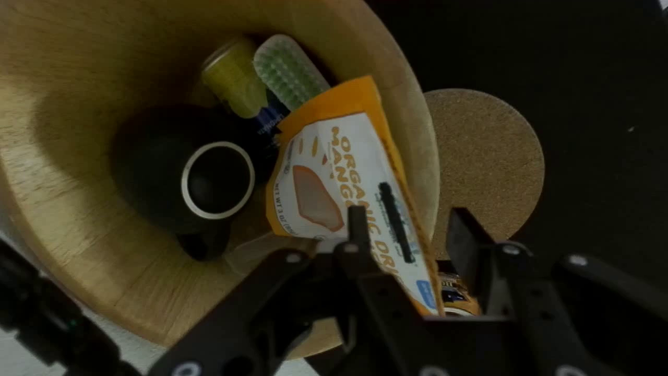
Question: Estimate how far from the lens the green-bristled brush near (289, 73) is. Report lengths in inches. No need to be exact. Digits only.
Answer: 12

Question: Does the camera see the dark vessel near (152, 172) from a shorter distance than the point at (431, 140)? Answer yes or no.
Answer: no

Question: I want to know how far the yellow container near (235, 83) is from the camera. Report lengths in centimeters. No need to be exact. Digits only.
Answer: 31

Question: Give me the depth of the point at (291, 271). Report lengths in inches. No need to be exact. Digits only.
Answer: 4

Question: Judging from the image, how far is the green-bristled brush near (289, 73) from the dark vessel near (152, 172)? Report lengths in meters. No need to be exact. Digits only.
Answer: 0.13

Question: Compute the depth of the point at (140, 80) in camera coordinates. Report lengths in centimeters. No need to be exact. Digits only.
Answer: 32

